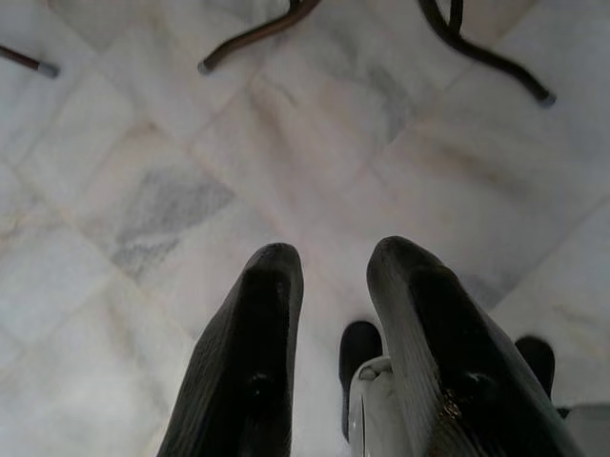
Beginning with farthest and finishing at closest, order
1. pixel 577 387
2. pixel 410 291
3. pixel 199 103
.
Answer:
1. pixel 199 103
2. pixel 577 387
3. pixel 410 291

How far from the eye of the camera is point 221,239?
0.698m

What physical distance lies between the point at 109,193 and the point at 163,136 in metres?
0.150

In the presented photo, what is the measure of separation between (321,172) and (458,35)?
0.297 metres

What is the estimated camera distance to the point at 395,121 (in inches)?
27.18

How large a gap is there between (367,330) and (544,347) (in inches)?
11.22

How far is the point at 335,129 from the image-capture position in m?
0.700

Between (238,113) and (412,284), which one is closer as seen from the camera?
(412,284)

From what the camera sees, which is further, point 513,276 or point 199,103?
point 199,103

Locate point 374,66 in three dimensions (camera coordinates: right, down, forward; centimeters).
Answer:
(12.1, -29.8, 70.6)

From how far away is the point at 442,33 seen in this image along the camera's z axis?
522 millimetres

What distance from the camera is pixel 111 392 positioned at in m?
0.690

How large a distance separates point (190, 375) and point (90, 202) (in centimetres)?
77.9

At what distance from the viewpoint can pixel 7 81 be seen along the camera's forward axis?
0.832m

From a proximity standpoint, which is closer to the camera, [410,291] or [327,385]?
[410,291]

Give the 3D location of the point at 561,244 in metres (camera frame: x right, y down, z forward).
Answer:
(0.423, 0.026, 0.641)

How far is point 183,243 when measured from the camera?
2.314 ft

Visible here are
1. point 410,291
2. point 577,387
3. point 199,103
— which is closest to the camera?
point 410,291

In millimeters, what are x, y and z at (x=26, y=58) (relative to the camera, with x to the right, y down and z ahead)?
(-578, -350, 791)

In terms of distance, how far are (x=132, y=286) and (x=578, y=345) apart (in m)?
0.767

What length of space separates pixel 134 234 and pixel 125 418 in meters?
0.327

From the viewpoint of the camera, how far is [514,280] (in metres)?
0.642

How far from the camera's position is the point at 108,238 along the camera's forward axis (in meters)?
0.724
